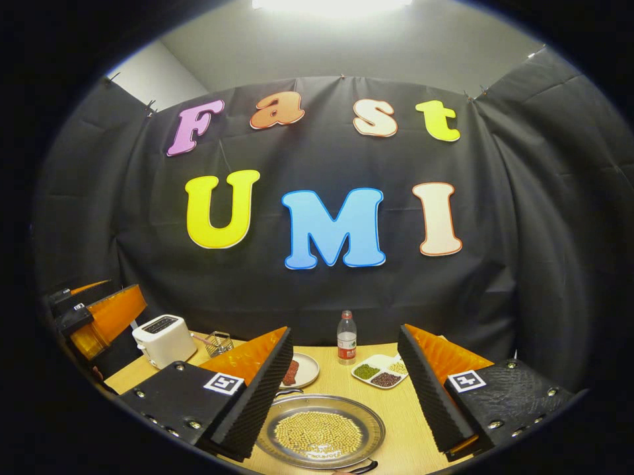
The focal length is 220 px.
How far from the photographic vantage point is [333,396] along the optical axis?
35.4 cm

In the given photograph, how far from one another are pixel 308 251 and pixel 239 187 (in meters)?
0.38

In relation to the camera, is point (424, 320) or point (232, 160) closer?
point (424, 320)

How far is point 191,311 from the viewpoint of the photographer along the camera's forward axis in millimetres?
693

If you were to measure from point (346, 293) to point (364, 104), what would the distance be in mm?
873

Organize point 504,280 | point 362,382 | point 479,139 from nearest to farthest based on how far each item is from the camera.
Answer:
point 362,382 < point 504,280 < point 479,139

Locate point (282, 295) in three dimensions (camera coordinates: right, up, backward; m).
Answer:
(-0.128, -0.234, -0.730)

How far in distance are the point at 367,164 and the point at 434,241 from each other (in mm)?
397

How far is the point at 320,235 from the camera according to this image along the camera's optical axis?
718 millimetres

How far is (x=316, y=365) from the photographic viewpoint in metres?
0.54

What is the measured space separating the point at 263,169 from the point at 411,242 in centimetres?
61.7

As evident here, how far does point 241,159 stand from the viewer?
0.74 meters

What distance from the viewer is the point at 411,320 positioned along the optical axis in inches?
26.42

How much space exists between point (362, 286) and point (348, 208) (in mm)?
312

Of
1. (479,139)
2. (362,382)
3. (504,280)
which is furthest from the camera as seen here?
(479,139)

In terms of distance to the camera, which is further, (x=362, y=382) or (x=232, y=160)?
(x=232, y=160)

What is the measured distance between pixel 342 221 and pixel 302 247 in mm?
168

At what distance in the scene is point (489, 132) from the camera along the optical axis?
600 millimetres

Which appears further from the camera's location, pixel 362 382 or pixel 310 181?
pixel 310 181

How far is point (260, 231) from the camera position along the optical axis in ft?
2.42

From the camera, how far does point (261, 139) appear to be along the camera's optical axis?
745mm

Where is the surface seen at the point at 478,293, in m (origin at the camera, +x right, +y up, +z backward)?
(0.612, -0.246, -0.612)

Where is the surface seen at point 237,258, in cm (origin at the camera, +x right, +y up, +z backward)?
(-29.4, -8.7, -73.8)
